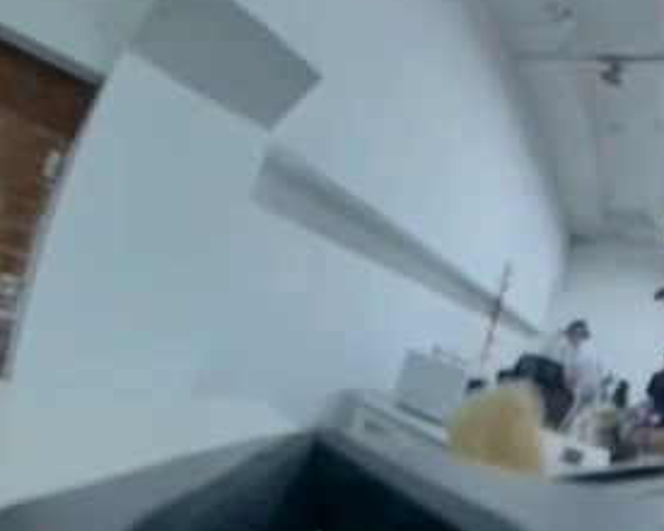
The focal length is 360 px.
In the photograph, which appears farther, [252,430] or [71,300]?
[252,430]

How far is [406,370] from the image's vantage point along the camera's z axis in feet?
4.774

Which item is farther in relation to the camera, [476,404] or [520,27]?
[520,27]

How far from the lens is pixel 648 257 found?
3.761 m

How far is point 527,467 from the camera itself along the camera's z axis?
0.169 meters

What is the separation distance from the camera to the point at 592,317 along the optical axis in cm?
399.5

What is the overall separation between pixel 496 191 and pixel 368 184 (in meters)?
1.285

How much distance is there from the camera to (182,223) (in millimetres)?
747

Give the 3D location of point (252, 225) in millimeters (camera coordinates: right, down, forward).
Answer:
(-239, -120, 1072)

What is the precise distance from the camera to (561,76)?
2.140m

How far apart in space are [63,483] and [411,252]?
1603 millimetres

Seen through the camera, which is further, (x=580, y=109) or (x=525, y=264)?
(x=525, y=264)

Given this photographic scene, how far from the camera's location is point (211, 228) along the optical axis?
2.626ft

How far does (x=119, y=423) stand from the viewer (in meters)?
0.581

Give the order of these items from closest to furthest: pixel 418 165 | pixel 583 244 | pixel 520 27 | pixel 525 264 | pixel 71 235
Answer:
pixel 71 235 < pixel 418 165 < pixel 520 27 < pixel 525 264 < pixel 583 244

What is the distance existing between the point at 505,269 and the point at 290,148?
2.038 m

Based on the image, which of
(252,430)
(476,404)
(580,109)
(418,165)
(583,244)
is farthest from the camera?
(583,244)

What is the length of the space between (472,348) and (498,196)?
45.76 inches

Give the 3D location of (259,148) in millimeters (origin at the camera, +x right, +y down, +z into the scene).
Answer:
(-177, -289, 857)

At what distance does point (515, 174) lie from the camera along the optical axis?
2365 mm

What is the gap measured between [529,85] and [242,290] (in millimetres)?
2578

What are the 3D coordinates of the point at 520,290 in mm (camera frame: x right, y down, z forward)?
(1557, 215, 2853)

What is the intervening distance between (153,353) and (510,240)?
2405 millimetres
